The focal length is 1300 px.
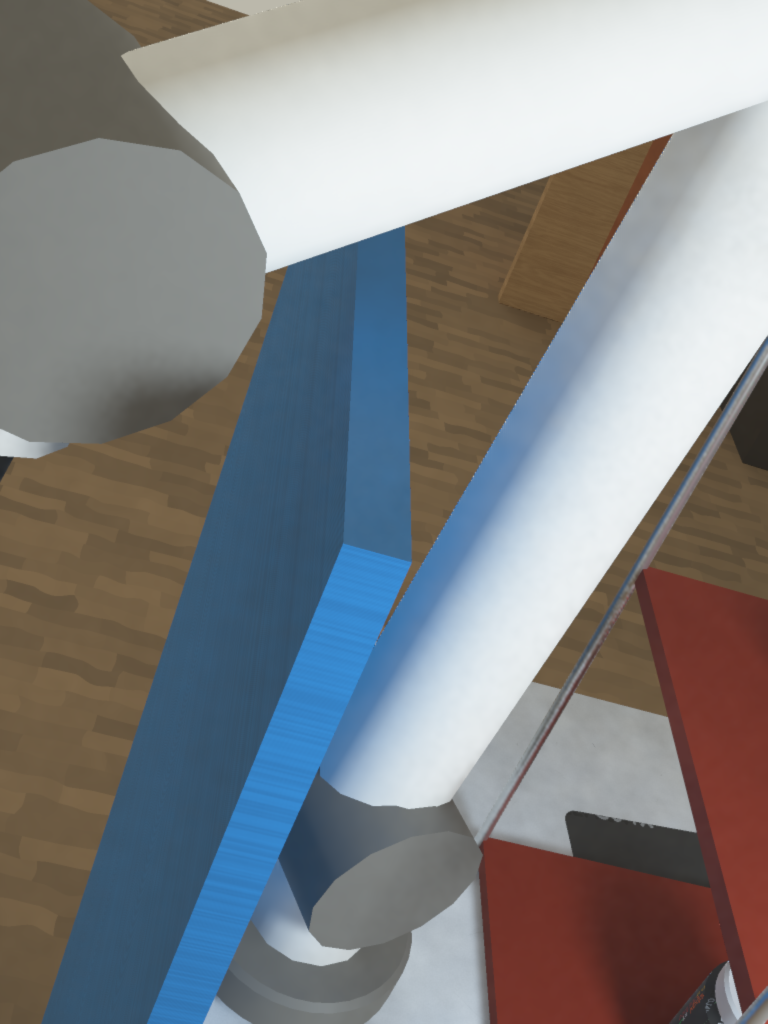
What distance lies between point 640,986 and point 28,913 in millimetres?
993

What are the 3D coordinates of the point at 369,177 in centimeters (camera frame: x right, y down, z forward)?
(-0.5, -10.4, 40.4)

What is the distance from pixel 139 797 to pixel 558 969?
0.298 m

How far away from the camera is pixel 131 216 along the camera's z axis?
0.359m

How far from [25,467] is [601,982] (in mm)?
1693

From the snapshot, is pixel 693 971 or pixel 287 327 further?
pixel 693 971

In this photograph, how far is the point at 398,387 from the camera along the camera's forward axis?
1.425 ft

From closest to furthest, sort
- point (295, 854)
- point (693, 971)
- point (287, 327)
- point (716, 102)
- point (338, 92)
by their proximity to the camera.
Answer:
1. point (338, 92)
2. point (716, 102)
3. point (295, 854)
4. point (287, 327)
5. point (693, 971)

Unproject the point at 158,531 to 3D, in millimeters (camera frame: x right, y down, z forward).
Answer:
(-397, 34, 2281)

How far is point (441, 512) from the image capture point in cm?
262.7

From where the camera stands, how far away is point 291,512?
1.597ft

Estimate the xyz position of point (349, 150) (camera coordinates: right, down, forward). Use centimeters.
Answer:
(-1.1, -11.1, 39.7)

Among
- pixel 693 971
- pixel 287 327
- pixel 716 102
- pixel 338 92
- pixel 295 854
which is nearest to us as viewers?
pixel 338 92

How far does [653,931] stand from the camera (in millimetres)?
893

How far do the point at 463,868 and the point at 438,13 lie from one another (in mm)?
467

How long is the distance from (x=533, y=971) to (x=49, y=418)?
0.581 metres

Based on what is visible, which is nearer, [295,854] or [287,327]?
[295,854]

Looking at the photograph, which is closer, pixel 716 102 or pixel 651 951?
pixel 716 102

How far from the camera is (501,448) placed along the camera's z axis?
0.598m

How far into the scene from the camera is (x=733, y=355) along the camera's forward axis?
54.2 centimetres

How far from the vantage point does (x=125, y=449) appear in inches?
95.98

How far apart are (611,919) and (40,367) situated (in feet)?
2.150

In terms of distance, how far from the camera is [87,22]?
0.406m
